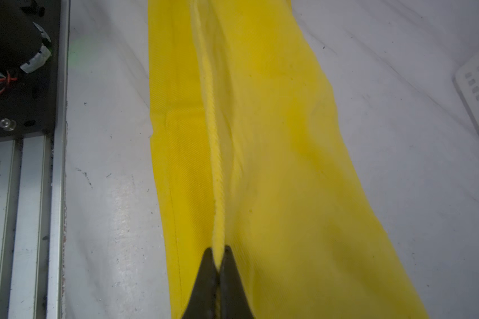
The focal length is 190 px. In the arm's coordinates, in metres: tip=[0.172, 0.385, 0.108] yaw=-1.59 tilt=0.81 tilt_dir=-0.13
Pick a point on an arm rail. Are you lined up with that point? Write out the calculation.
Arm rail: pixel (36, 214)
Where the gripper would land if lowered straight down: (204, 238)
Gap right in the image ≈ -0.159 m
Gap up in the image ≈ 0.021 m
Image right, in the arm's axes = (cos(yaw), sin(yaw)) = (cos(-1.59), sin(-1.59)) = (-0.019, -1.000)
Image up, in the arm's axes = (-sin(yaw), cos(yaw)) = (1.000, -0.019)
Move = gap right × image right + gap up × image up = -0.159 × (-0.019, -1.000) + 0.021 × (1.000, -0.019) = (0.024, 0.159) m
Target = tip + move = (0.172, 0.385) + (0.024, 0.159) = (0.196, 0.544) m
Length of the move = √(0.024² + 0.159²) = 0.161 m
Lined up (within 0.02 m)? 0.161 ≥ 0.02, so no
